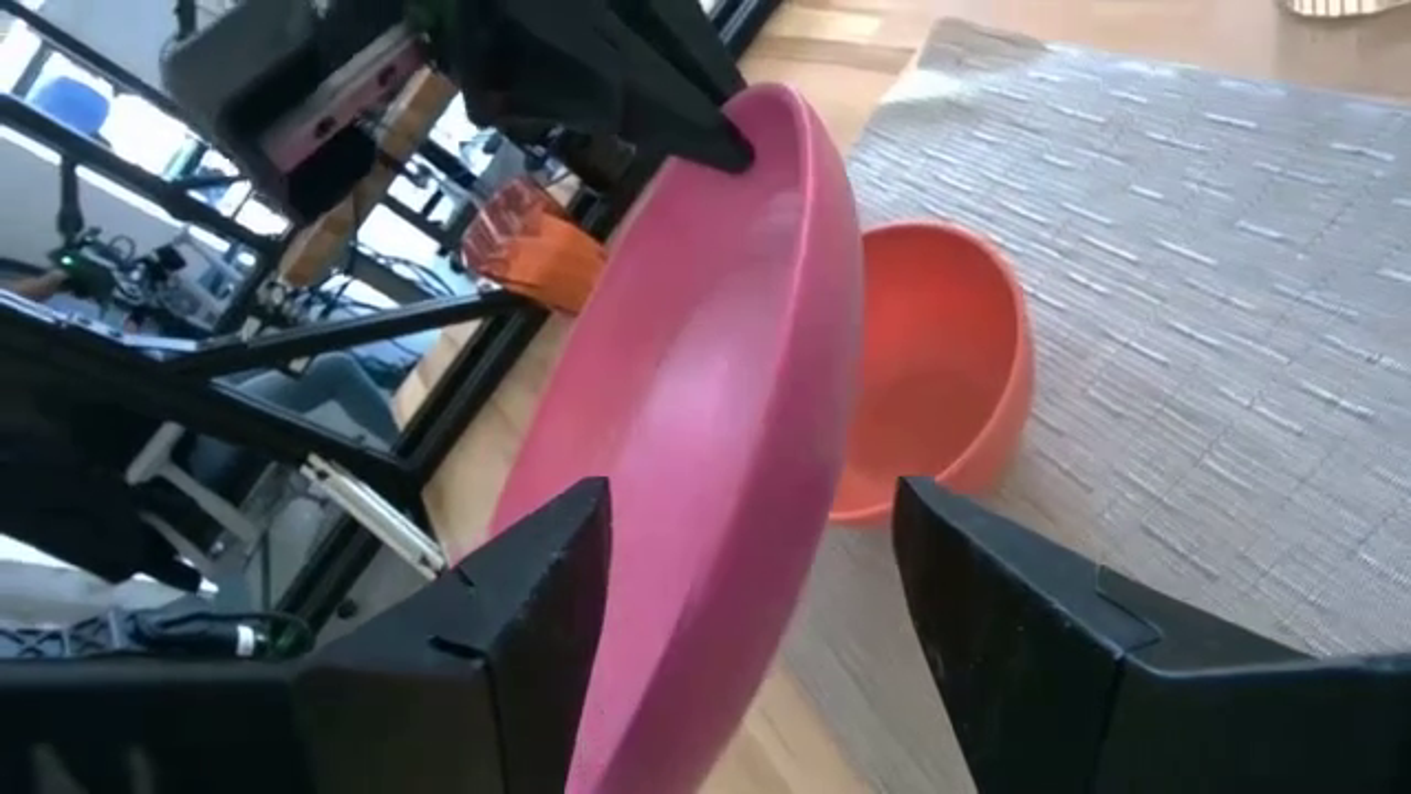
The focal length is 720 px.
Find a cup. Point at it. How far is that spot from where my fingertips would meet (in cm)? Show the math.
Where the fingertips would meet: pixel (771, 519), depth: about 10.9 cm
Cup: pixel (530, 232), depth: about 55.9 cm
Ahead = object depth - fingertip depth = 55.9 - 10.9 = 45.0 cm
Right of the fingertips: about -14.4 cm
Down from the fingertips: about -14.7 cm
Straight-line distance = sqrt(ahead^2 + right^2 + down^2) = sqrt(45.0^2 + (-14.4)^2 + (-14.7)^2) = 49.5 cm
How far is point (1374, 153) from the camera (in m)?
0.29
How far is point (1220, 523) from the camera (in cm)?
27.1
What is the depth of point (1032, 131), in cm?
41.1
